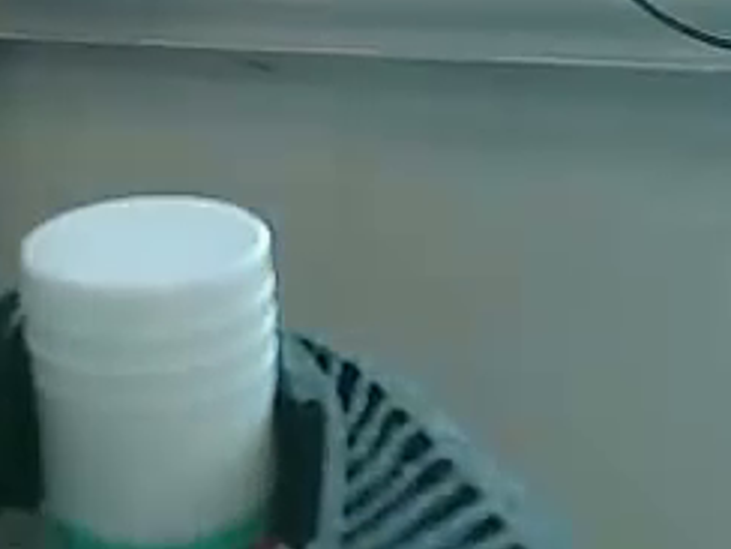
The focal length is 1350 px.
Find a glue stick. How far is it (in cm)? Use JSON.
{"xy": [145, 289], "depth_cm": 10.9}
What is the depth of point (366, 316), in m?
0.526
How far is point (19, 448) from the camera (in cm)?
11.5
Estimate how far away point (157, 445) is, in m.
0.111
